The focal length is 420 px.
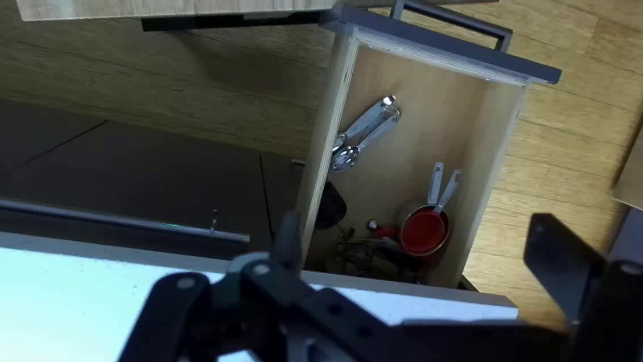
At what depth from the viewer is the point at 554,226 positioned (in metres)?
0.14

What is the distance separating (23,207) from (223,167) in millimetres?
526

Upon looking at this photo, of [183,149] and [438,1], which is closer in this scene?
[438,1]

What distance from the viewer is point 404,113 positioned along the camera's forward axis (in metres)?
0.66

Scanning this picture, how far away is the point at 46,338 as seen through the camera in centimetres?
50.2

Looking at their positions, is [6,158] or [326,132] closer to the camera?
[326,132]

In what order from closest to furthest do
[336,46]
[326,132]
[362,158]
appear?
[326,132], [336,46], [362,158]

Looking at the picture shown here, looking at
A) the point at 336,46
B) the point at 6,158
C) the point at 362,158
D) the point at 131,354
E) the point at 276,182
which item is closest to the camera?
the point at 131,354

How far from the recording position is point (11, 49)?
128.0cm

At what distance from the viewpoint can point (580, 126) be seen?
1.73 metres

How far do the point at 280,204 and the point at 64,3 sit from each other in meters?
0.49

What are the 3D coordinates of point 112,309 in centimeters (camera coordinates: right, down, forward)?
(-24.9, 15.4, 50.4)

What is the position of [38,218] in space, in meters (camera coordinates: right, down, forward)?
(-0.362, 0.048, 0.547)

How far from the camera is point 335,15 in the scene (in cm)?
51.4

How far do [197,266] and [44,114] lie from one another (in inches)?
37.62

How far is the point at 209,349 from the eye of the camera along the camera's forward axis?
109 millimetres

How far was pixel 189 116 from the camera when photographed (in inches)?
54.83

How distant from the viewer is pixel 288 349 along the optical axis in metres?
0.10

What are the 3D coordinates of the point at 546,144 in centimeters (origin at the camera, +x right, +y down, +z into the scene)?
(94.8, -15.4, 173.3)

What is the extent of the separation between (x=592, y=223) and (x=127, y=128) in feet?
6.50

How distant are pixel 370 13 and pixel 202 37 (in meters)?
0.98

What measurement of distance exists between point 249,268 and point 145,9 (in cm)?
50.7

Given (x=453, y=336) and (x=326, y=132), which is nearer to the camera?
(x=453, y=336)
